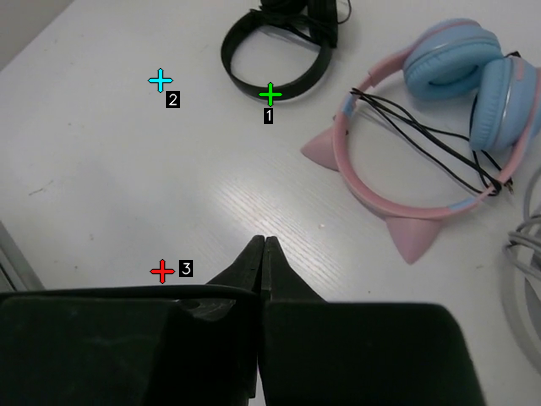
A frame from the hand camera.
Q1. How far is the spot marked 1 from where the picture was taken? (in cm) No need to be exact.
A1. 40 centimetres

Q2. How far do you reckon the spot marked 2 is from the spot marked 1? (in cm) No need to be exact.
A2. 18 centimetres

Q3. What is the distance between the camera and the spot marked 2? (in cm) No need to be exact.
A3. 47 centimetres

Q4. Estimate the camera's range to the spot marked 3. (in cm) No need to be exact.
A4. 38 centimetres

